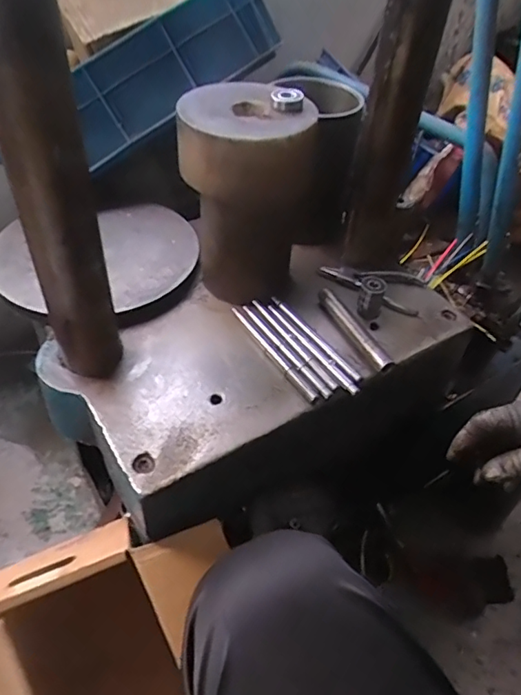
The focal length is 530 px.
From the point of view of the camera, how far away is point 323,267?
0.728 m

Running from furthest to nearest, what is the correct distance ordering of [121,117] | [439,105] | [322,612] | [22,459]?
[439,105] → [22,459] → [121,117] → [322,612]

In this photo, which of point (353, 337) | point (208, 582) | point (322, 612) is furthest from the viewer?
point (353, 337)

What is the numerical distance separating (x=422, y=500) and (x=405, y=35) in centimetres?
71.5

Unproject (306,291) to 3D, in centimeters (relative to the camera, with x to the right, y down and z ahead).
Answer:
(6.0, -7.4, 69.8)

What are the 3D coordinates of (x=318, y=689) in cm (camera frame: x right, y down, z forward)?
(3.7, 21.8, 33.9)

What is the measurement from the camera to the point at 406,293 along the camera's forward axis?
2.376 feet

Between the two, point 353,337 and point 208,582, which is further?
point 353,337

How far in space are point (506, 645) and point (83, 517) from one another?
2.330 ft

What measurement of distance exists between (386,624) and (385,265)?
0.475 m

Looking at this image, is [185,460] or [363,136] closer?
[185,460]

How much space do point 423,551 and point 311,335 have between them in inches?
19.22

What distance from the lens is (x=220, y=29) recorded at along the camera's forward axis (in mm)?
754

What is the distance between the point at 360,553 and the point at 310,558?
1.799 feet

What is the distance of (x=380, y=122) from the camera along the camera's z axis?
0.631 m

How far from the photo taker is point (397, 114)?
61.4 centimetres

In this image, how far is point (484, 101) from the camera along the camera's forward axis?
719mm

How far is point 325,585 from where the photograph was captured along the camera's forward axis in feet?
1.213

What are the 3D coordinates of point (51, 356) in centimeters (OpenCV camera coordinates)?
(-23.0, 0.9, 58.4)

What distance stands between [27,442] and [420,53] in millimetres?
911

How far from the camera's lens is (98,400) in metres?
0.550

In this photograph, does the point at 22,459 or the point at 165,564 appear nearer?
the point at 165,564

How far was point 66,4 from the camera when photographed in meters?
0.707
